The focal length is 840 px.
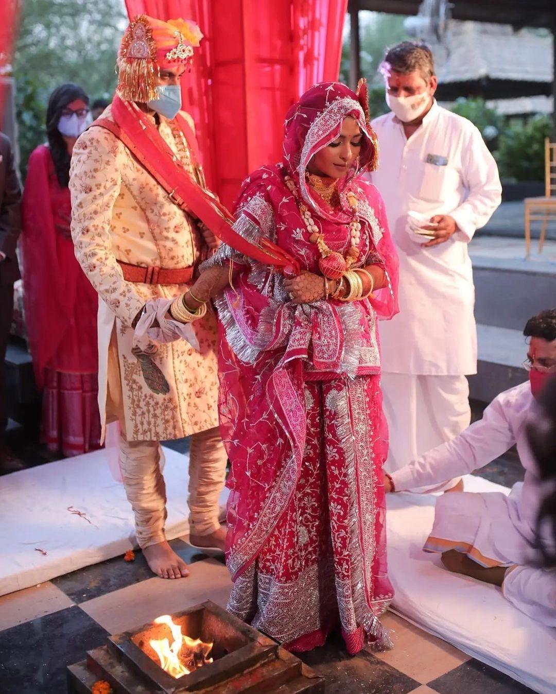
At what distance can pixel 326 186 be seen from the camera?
8.07ft

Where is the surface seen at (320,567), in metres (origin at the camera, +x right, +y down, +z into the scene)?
(0.13, 0.68, 2.61)

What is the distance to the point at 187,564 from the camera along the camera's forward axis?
3191 millimetres

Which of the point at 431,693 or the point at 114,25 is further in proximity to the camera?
the point at 114,25

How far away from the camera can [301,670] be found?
6.79ft

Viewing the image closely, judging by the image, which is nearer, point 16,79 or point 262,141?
point 262,141

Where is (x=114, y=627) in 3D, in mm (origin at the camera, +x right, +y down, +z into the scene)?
(-535, 920, 2750)

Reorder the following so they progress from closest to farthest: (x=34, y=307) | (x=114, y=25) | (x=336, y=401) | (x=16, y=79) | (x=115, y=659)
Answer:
(x=115, y=659)
(x=336, y=401)
(x=34, y=307)
(x=16, y=79)
(x=114, y=25)

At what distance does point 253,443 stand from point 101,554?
1062 millimetres

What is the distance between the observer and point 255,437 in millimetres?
2488

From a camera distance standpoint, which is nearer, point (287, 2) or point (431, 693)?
point (431, 693)

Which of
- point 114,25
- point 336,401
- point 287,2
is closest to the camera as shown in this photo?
point 336,401

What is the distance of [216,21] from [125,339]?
1.32m

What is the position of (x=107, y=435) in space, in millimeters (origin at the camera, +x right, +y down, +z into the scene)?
(-680, 355, 3357)

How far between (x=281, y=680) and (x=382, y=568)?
75 cm

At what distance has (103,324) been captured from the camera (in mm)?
2932

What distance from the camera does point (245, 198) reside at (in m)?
2.49

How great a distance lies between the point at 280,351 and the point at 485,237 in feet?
22.7

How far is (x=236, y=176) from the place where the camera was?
11.0 ft

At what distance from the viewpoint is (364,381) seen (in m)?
2.56

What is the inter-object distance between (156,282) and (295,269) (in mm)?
647

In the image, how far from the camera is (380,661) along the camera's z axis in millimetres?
2531

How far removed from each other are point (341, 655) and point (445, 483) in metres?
1.17
